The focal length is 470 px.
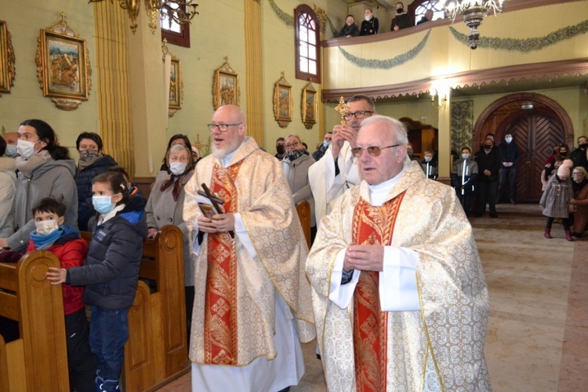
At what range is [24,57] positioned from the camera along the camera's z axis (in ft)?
20.9

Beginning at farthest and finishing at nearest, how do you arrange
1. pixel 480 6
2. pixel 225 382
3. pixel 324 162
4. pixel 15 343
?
1. pixel 480 6
2. pixel 324 162
3. pixel 225 382
4. pixel 15 343

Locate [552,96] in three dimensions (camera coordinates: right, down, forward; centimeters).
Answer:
(725, -281, 1317)

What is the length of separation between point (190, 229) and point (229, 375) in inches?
36.4

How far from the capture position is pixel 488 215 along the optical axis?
1167cm

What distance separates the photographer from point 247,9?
10.7 metres

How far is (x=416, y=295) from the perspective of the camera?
1.96m

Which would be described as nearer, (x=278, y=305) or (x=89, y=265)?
(x=89, y=265)

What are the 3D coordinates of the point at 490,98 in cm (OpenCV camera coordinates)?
(586, -291, 1399)

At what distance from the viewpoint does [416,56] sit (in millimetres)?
12016

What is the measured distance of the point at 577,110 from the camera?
42.4ft

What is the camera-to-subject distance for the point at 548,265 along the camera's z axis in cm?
644

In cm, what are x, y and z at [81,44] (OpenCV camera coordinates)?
(-318, -227, 701)

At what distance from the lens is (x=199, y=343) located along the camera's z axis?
2846 mm

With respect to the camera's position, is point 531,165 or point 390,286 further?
point 531,165

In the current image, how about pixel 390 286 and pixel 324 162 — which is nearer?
pixel 390 286

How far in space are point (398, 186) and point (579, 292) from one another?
13.6 ft

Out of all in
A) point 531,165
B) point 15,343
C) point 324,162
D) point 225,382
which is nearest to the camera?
point 15,343

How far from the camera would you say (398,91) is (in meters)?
12.5

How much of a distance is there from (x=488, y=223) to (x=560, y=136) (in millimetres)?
5570

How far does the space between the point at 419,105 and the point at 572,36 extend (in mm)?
5346

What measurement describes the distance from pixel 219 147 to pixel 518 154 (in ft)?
42.5

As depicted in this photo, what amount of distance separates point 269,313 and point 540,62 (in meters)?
10.1
